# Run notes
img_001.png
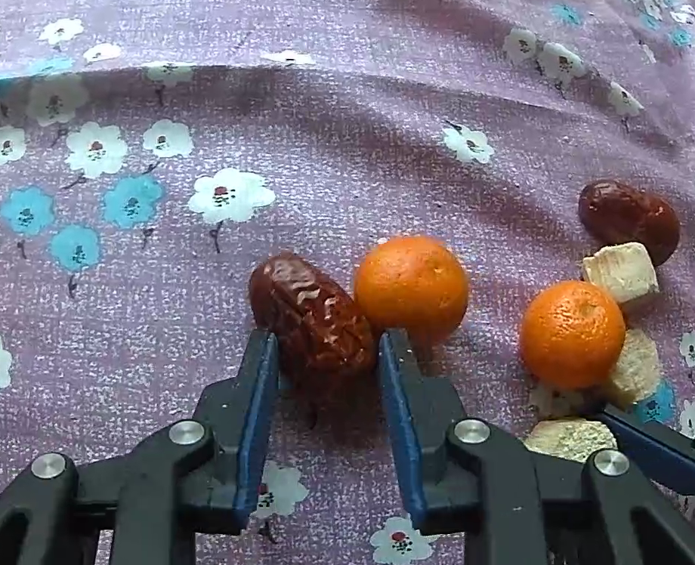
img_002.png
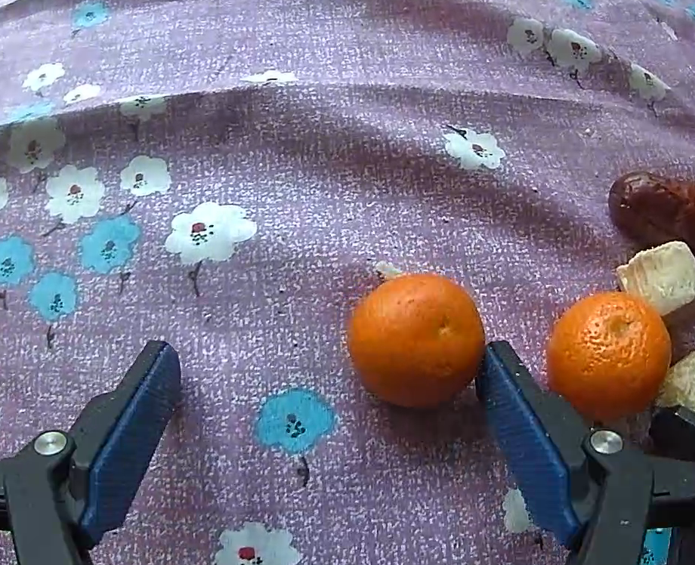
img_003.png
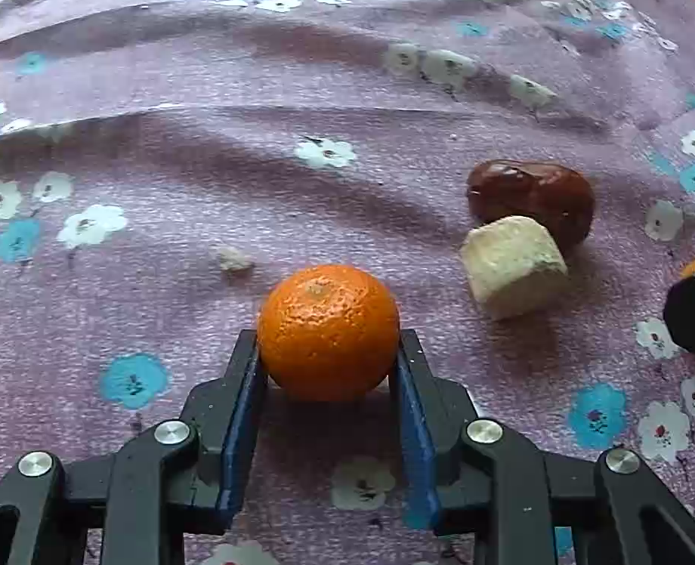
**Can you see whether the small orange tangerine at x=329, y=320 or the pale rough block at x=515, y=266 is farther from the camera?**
The pale rough block.

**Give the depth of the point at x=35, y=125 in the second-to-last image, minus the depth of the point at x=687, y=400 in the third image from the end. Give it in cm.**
-2.2cm.

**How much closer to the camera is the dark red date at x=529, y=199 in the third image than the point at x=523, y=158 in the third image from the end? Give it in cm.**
3.4cm.

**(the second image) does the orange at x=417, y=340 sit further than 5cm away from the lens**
Yes.

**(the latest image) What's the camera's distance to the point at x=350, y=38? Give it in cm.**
Roughly 21.0cm.

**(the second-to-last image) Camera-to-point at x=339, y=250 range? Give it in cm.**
Roughly 13.9cm.

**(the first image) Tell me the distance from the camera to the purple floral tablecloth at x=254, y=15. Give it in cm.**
Roughly 18.3cm.

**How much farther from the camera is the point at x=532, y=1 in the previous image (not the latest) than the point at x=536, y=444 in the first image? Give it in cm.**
7.3cm.

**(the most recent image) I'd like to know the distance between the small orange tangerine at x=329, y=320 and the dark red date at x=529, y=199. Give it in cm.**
Roughly 8.4cm.

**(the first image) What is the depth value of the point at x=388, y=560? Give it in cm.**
Roughly 12.6cm.

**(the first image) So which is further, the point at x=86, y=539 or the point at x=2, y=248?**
The point at x=2, y=248.

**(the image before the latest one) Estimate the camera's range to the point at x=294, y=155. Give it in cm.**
Roughly 15.0cm.

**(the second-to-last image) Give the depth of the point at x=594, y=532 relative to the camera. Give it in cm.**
Roughly 5.6cm.

